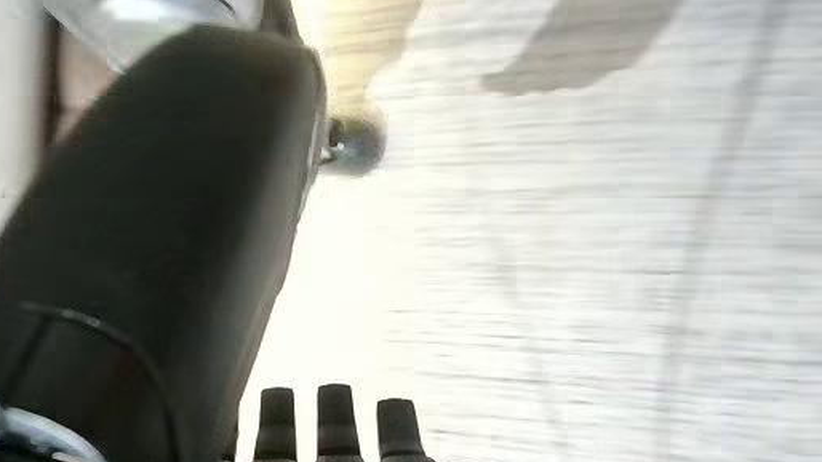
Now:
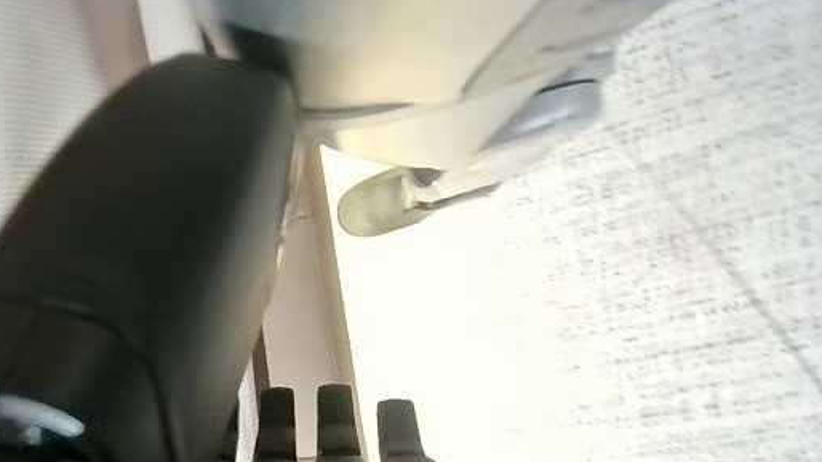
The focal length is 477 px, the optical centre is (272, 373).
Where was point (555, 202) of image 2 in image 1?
[434, 192]
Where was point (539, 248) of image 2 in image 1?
[409, 235]
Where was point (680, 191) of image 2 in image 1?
[547, 213]
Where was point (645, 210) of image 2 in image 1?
[511, 223]
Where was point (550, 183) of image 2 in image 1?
[435, 171]
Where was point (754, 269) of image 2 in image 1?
[591, 308]
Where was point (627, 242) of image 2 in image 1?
[487, 251]
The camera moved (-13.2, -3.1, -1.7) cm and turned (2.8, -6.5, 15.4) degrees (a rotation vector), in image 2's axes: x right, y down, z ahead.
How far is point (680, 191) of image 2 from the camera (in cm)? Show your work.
Match in image 1: (547, 213)
Lens distortion: small
Without the rotation = (547, 213) rotated by (-2.8, 6.5, -15.4) degrees = (564, 151)
Parallax in x = 564 - 680 = -116 px
Pixels from centre = 564 - 272 = 292 px
Depth = (focal length × move right - pixels from centre × move ahead) / parallax = (477 × (-13.2) - 292 × (-1.7)) / (-116) = (-6296.4 - (-496.4)) / (-116) = -5800 / (-116) = 50.0 cm
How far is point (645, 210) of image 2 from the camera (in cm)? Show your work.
Match in image 1: (511, 223)
Lens distortion: small
Without the rotation = (511, 223) rotated by (-2.8, 6.5, -15.4) degrees = (528, 172)
Parallax in x = 528 - 645 = -117 px
Pixels from centre = 528 - 272 = 256 px
Depth = (focal length × move right - pixels from centre × move ahead) / parallax = (477 × (-13.2) - 256 × (-1.7)) / (-117) = (-6296.4 - (-435.2)) / (-117) = -5861.2 / (-117) = 50.1 cm
